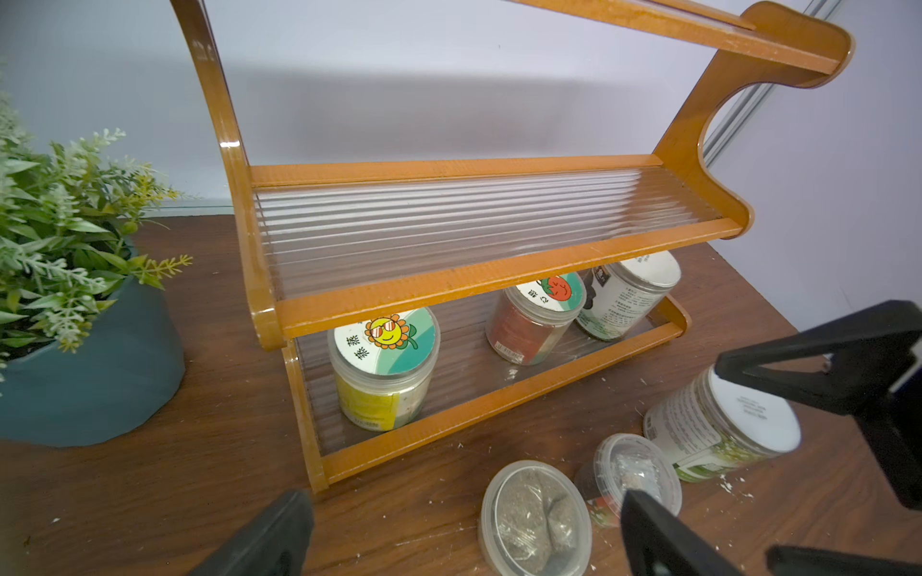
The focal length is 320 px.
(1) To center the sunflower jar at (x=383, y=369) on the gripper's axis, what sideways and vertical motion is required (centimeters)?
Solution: 6 centimetres to the left and 5 centimetres down
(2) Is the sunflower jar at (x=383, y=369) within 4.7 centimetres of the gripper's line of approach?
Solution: no
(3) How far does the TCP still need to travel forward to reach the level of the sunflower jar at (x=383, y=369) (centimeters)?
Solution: about 13 centimetres
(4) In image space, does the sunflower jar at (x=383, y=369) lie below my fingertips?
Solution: no
